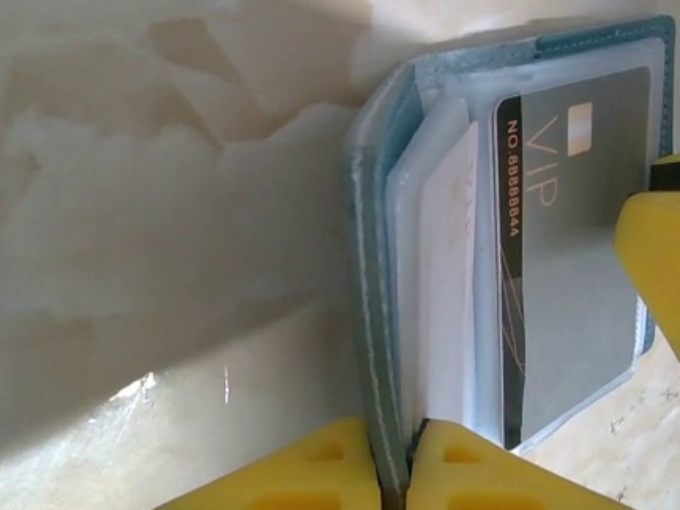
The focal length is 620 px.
In the tool frame, what's the up-or-down component of the offset to the dark grey VIP card located at (x=570, y=141) from the tool axis? Up by 29 mm
Quick one: depth of the dark grey VIP card located at (x=570, y=141)? About 136 mm
Give the lateral move that would center the gripper on the dark grey VIP card located at (x=570, y=141). Right by 38 mm
